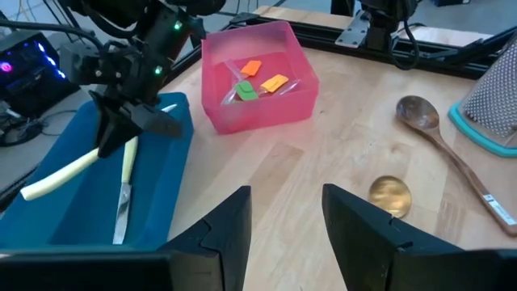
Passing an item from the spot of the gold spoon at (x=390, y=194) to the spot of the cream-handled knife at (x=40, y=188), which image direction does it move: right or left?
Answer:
left
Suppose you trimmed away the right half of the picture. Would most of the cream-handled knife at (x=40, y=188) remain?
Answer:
yes
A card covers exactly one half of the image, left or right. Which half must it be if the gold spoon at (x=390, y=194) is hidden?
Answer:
right
